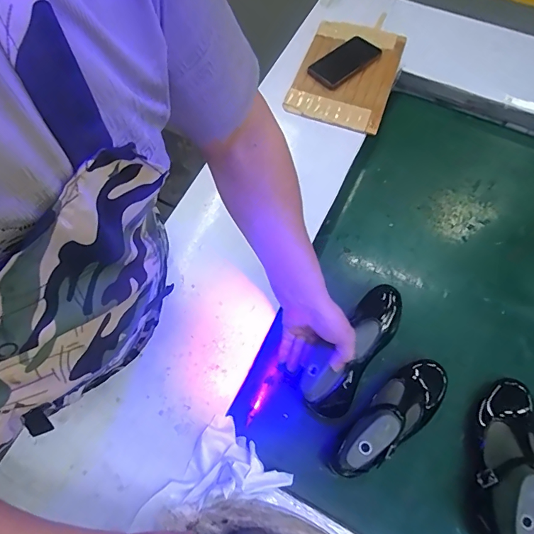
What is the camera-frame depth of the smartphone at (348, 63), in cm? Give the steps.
Edges: (316, 81), (371, 43)
Actual size across the line of sight ≈ 14.2 cm
Apparent size = sqrt((371 - 316)^2 + (81 - 43)^2) = 67 px
Focal length ≈ 410 px
Distance = focal length * actual size / apparent size = 410 * 14.2 / 67 = 86.9 cm
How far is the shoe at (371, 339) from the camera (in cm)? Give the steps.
Edges: (387, 284), (310, 409)
Actual size across the line of sight ≈ 22.5 cm
Apparent size = sqrt((387 - 310)^2 + (409 - 284)^2) = 147 px
Distance = focal length * actual size / apparent size = 410 * 22.5 / 147 = 62.8 cm
